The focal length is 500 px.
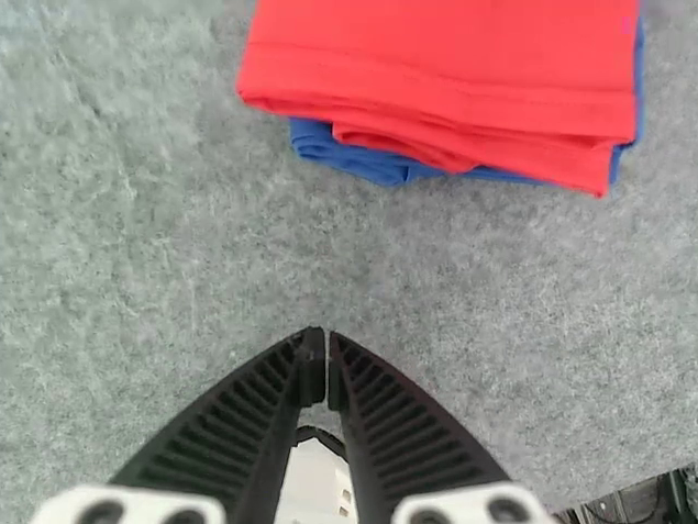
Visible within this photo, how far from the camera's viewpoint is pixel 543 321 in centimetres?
24.3

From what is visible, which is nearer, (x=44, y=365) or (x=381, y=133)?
(x=381, y=133)

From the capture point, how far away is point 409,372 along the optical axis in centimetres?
24.3

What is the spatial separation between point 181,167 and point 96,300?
7.3 centimetres

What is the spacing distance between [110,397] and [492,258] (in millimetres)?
193

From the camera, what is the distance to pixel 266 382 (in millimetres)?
108

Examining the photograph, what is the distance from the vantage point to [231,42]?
220 millimetres

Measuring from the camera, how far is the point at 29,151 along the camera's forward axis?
0.724ft

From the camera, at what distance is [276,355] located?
120mm

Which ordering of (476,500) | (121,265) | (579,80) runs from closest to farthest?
(476,500) < (579,80) < (121,265)

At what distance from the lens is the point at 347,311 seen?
0.778ft

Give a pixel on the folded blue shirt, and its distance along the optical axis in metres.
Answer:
[361, 164], 0.216 metres

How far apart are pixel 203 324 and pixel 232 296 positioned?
0.019 meters

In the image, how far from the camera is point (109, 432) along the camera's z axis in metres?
0.239

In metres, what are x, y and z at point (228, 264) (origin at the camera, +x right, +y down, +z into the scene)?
(-0.056, 0.001, 0.231)

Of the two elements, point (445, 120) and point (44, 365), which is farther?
point (44, 365)

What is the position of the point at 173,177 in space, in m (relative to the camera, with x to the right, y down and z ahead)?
(-0.079, -0.038, 0.225)

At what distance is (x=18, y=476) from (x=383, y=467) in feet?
0.774
